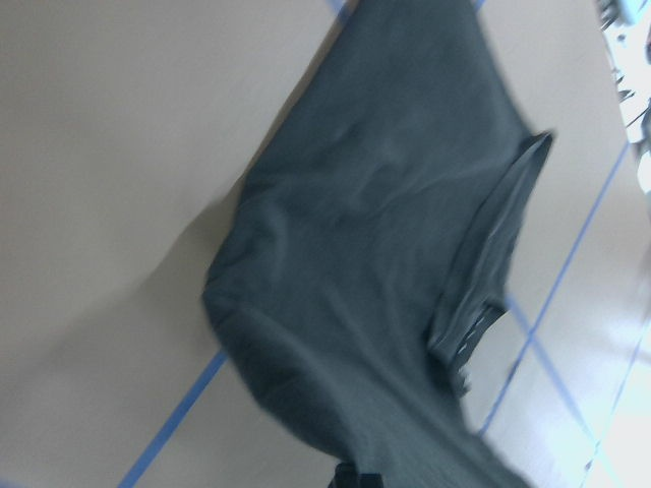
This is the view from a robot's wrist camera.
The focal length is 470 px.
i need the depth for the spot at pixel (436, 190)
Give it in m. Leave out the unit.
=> 0.464
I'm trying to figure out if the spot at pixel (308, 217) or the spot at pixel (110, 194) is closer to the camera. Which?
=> spot at pixel (110, 194)
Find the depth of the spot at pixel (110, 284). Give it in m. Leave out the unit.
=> 0.296
